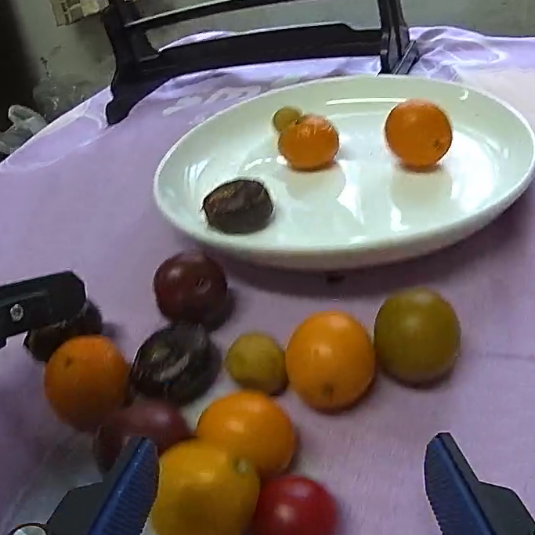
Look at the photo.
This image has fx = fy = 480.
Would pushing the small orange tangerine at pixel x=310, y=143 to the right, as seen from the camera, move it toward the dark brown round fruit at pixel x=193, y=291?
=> no
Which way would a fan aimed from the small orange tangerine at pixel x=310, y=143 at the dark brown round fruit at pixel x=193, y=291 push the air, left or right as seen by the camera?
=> left
